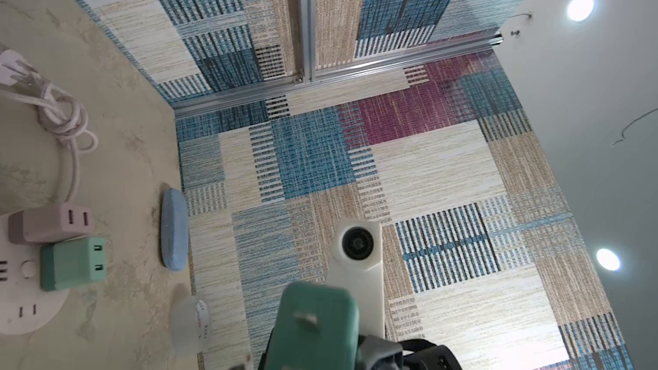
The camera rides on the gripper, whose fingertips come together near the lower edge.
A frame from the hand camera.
1. Is the cyan plug at <73, 265> further left than the gripper is? Answer in JSON.
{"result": true}
2. Estimate how much forward motion is left before the fingertips draw level with the cyan plug at <73, 265>. I need it in cm. Answer in JSON.
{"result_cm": 15.5}
